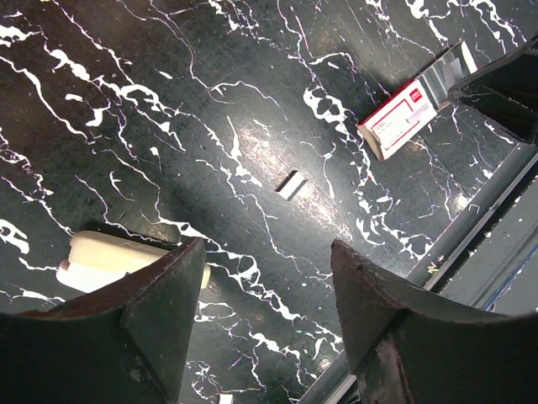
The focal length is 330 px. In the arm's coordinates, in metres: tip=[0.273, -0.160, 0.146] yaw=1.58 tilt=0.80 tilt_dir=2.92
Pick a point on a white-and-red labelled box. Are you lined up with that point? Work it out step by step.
White-and-red labelled box: pixel (397, 121)
Spot straight below the gripper: (231, 212)
Gap right in the image: about 0.148 m
Gap up in the image: about 0.083 m
Image right, in the arm's axes = (cos(yaw), sin(yaw)) = (cos(1.58), sin(1.58)) = (-0.009, 1.000)
Image up, in the arm's axes = (-sin(yaw), cos(yaw)) = (-1.000, -0.009)
Move = gap right * image right + gap up * image up = 0.148 * (-0.009, 1.000) + 0.083 * (-1.000, -0.009) = (-0.084, 0.147) m
New position = tip + move = (0.273, -0.160) + (-0.084, 0.147) = (0.189, -0.013) m
Distance to move = sqrt((-0.084)^2 + 0.147^2) = 0.169 m
Lined up (within 0.02 m)? 0.169 >= 0.02, so no
